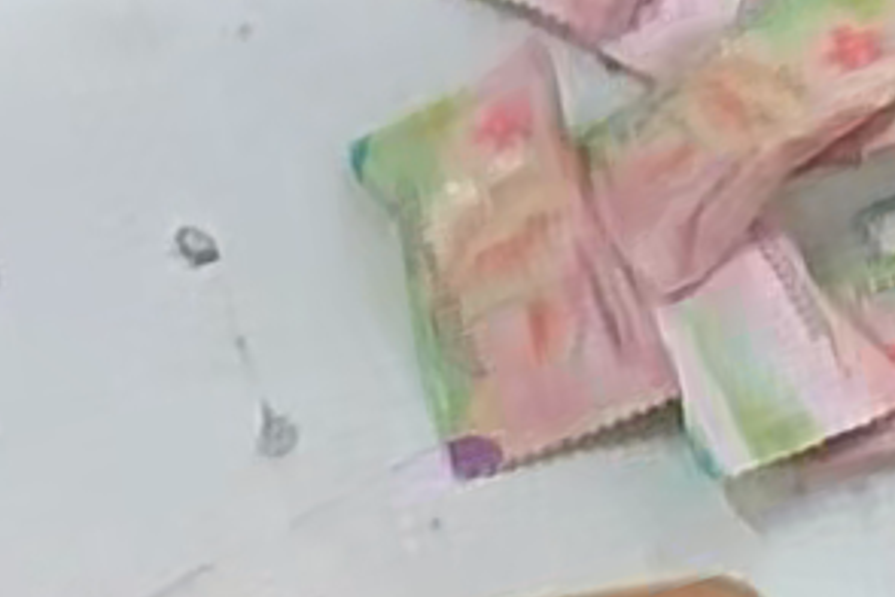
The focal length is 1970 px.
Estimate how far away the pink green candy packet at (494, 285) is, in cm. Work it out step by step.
Endpoints: (439, 97), (577, 446)
Actual span ≈ 6.0 cm
Apparent span = √((577 - 439)² + (446 - 97)²) = 375 px
Distance = focal length × actual span / apparent span = 1970 × 6.0 / 375 = 31.5 cm
